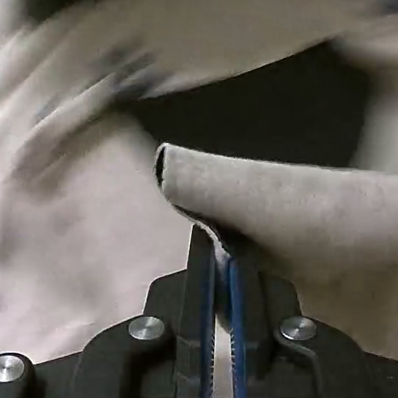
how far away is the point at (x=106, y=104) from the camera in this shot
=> Around 23.7 centimeters.
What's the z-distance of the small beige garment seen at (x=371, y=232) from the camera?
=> Around 11.6 centimeters.
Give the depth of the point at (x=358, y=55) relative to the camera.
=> Around 20.4 centimeters.
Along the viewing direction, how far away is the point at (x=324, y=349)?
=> Around 7.5 centimeters.
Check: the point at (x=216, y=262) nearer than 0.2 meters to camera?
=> Yes.
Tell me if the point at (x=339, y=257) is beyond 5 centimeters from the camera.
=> Yes.
